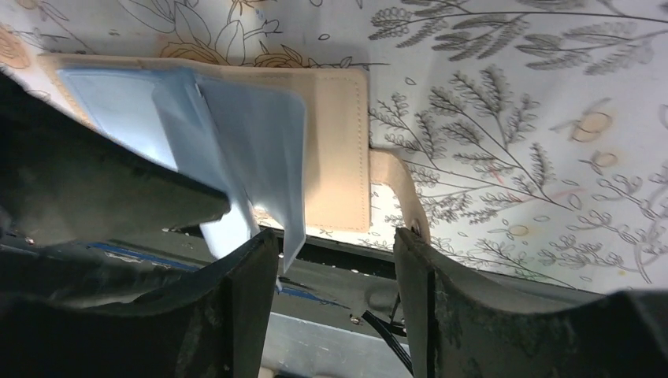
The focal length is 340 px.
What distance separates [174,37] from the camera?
140 millimetres

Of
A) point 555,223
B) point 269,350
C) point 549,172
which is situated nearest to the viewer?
point 549,172

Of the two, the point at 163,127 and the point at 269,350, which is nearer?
the point at 163,127

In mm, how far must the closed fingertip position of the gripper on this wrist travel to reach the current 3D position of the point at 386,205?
48

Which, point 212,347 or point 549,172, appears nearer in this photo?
point 212,347

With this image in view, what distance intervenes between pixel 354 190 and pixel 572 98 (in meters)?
0.102

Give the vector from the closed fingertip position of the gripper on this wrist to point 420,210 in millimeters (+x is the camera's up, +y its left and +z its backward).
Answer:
(10, -38, -2)

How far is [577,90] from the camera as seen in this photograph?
0.117 m

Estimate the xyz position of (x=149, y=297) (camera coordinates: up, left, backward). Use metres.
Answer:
(-0.024, 0.043, -0.077)

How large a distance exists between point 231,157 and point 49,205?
0.251 ft

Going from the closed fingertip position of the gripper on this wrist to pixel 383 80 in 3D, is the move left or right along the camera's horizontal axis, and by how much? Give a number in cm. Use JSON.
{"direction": "right", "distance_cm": 1.9}

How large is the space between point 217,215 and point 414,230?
0.296 ft

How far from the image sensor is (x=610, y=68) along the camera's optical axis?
0.109 metres

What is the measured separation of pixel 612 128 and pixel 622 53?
3.0 cm

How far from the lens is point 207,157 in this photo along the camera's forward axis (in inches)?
6.83

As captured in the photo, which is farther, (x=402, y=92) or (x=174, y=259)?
(x=174, y=259)

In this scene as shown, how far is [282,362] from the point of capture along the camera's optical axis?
521 millimetres

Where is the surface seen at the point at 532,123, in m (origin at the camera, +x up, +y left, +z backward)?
(0.027, -0.075, -0.130)

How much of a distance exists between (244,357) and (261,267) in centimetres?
3.0

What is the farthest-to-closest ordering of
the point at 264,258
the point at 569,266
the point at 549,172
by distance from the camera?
the point at 569,266, the point at 549,172, the point at 264,258

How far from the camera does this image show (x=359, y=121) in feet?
0.485

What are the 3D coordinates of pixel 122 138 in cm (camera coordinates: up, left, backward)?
(2.9, 11.6, -18.3)

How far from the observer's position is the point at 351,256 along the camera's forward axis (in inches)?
9.52

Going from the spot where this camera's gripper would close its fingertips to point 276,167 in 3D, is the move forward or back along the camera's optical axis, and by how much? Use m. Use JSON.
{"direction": "forward", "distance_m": 0.024}

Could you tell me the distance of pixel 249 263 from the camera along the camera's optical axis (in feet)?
0.341

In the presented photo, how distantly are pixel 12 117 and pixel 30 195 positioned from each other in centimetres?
3.3

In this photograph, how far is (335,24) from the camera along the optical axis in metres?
0.120
